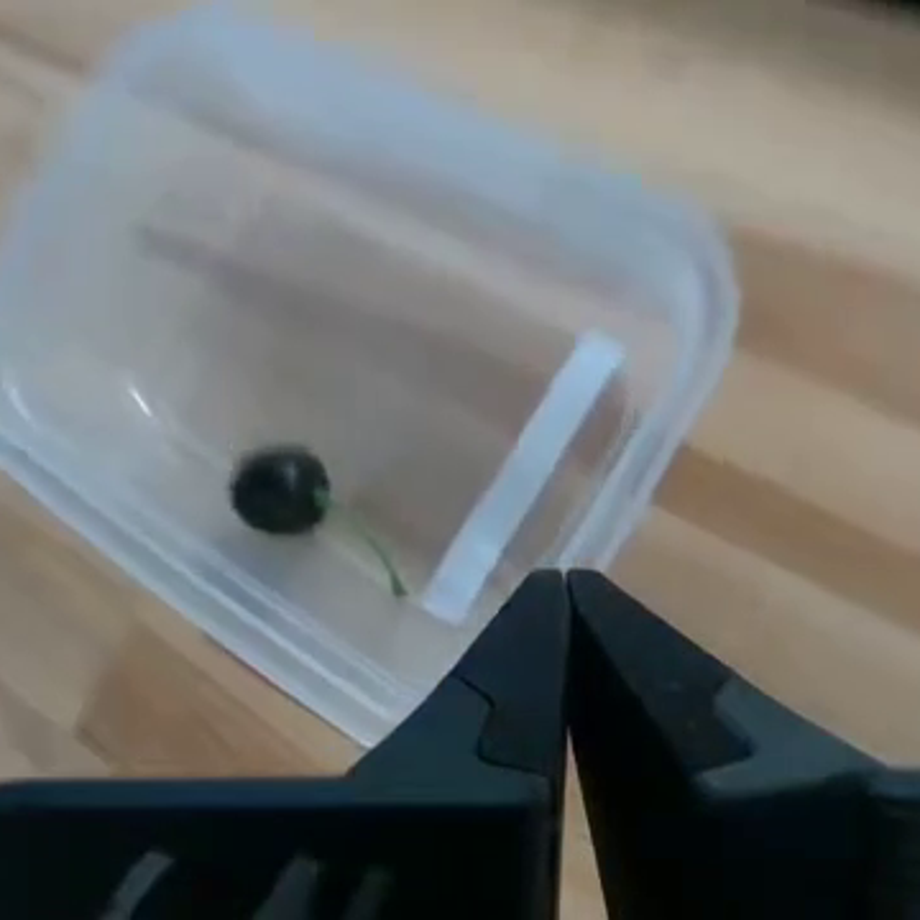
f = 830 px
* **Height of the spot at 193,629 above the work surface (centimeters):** 0.0
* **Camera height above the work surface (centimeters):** 20.8
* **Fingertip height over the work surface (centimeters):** 9.9
